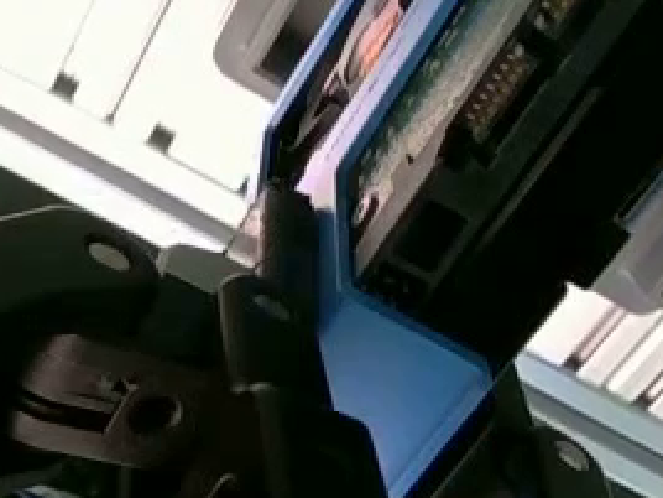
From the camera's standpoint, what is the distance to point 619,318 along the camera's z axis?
0.412m

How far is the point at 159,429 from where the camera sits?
10.8 centimetres

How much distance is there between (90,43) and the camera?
1.189 ft

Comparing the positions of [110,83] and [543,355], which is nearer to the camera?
[110,83]

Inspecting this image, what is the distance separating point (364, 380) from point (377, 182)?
3.1 centimetres

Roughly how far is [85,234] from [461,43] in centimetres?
6.0

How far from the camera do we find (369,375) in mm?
130

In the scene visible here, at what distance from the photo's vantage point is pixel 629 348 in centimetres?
41.8

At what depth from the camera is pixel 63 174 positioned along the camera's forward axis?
38.4 centimetres

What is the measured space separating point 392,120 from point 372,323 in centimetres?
4.1

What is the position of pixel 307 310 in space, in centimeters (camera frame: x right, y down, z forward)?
(-0.3, 0.8, 12.9)

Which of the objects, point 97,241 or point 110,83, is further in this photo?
point 110,83

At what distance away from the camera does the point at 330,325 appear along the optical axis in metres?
0.127

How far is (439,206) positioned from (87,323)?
47 millimetres

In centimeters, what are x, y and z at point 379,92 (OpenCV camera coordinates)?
(0.8, -2.5, 16.2)

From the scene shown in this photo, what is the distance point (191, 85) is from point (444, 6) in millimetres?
230

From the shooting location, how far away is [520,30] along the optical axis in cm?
11.8

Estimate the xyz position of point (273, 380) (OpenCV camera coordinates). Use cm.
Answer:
(-0.6, 1.4, 10.2)

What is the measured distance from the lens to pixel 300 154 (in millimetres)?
218

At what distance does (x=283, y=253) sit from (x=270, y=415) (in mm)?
50

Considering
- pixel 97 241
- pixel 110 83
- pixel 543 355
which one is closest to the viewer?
pixel 97 241

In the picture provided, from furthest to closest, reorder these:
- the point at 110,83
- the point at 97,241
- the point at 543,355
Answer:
the point at 543,355 → the point at 110,83 → the point at 97,241
